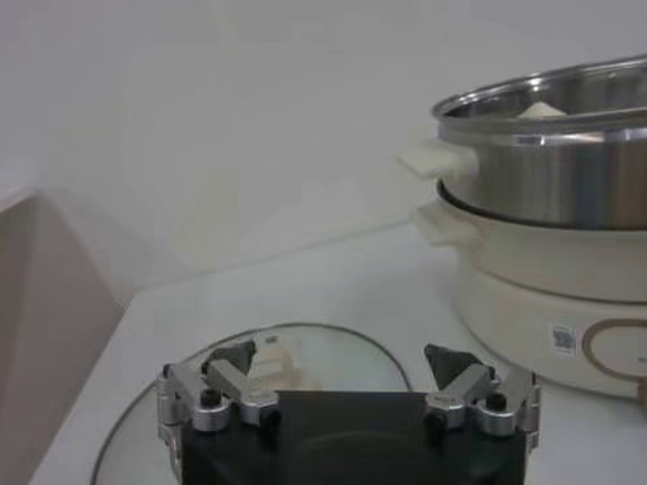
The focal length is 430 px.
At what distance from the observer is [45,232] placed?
668 mm

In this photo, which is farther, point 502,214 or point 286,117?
point 286,117

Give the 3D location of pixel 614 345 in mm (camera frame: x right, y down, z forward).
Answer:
(212, 75, 311)

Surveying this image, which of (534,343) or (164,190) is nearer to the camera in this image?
(534,343)

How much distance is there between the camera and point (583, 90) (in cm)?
45.6

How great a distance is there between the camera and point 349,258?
0.649 m

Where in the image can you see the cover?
(298,347)

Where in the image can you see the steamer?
(600, 171)

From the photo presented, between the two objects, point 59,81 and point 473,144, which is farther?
point 59,81

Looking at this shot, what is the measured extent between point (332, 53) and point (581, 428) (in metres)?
0.535

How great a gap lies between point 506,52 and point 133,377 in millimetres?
676

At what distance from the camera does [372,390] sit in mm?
405

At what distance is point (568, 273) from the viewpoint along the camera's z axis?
12.17 inches

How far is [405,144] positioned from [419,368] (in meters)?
0.379

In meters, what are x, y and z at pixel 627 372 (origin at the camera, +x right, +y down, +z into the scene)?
(0.224, 0.096, 0.315)

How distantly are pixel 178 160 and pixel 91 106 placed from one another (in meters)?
0.136

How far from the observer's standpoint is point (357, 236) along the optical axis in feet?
2.342

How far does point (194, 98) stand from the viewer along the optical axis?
61.8 cm

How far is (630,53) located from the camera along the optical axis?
66.0 cm
